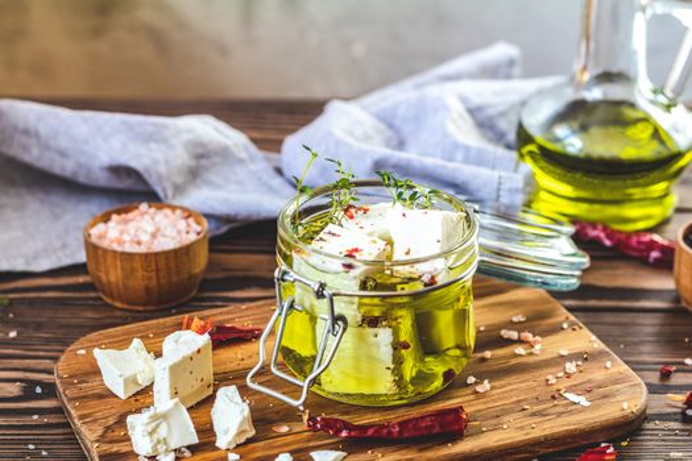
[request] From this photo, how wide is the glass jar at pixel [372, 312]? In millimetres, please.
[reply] 92
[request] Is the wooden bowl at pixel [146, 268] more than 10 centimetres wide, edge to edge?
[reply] Nope
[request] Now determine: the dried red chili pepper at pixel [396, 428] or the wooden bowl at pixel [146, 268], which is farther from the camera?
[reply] wooden bowl
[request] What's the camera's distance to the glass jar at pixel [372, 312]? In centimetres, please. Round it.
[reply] 68
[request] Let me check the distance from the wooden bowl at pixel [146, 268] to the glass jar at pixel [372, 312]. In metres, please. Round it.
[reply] 0.16
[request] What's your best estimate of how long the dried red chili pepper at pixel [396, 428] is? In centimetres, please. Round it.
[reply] 7
